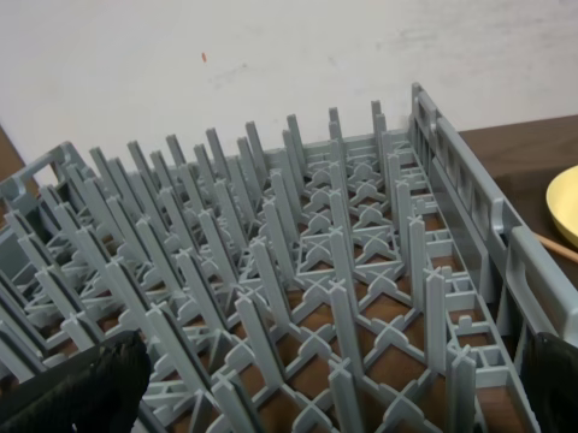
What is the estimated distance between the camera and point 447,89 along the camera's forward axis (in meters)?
0.538

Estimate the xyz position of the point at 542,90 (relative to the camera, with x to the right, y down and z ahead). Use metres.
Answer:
(0.365, -0.182, 0.524)

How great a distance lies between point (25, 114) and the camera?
62.9cm

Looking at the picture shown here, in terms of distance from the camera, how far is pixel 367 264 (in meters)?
0.352

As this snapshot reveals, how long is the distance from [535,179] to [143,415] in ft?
1.400

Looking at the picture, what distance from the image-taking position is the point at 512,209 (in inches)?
8.73

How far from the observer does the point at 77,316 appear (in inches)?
9.26

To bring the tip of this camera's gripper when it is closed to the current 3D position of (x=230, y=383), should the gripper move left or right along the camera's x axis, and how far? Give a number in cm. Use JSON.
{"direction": "left", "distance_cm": 3.4}

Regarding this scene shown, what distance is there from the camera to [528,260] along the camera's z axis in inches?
7.29

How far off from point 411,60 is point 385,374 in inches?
17.05

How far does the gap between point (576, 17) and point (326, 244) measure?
1.492 ft

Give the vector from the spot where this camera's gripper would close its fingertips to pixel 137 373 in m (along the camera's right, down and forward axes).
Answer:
(-0.044, 0.003, 0.001)

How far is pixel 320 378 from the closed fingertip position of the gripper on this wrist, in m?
0.183

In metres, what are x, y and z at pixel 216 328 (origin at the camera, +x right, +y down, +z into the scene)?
(-0.053, 0.083, 0.296)

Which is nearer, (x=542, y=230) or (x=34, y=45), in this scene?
(x=542, y=230)

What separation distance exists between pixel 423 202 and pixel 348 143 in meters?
0.171

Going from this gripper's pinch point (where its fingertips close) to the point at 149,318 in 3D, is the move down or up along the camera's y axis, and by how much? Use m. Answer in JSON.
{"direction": "down", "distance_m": 0.022}

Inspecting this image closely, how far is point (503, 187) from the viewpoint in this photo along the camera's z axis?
1.348 feet

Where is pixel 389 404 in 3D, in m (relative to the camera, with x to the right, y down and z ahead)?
(0.059, 0.110, 0.222)

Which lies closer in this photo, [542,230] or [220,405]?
[220,405]

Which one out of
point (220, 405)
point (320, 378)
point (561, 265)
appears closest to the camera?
point (220, 405)

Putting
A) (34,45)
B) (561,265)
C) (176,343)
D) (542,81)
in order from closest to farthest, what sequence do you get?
(176,343) → (561,265) → (542,81) → (34,45)

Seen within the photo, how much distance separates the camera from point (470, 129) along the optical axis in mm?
562

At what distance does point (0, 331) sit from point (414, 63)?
524mm

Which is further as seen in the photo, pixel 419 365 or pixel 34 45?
pixel 34 45

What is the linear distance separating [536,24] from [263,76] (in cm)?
37.4

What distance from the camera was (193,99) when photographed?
0.588 metres
